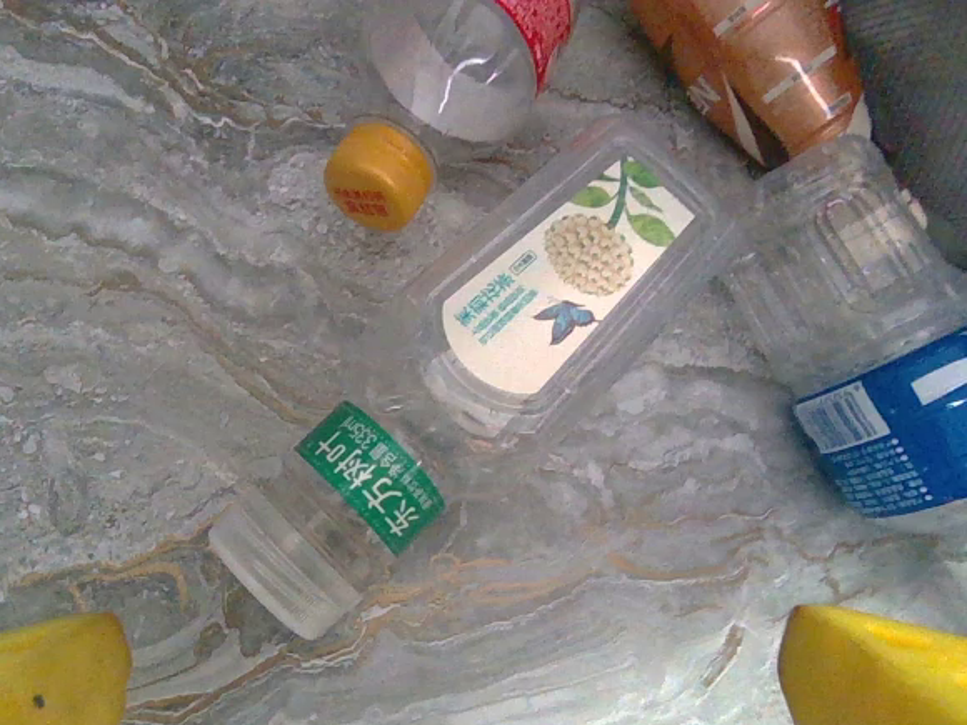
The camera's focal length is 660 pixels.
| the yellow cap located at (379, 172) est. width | 29 mm |
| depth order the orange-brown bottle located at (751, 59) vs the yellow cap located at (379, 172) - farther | The orange-brown bottle |
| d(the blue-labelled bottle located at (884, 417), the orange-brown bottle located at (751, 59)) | 144 mm |
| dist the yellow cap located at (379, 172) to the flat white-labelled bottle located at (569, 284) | 63 mm |
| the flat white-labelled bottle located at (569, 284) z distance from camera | 166 mm |
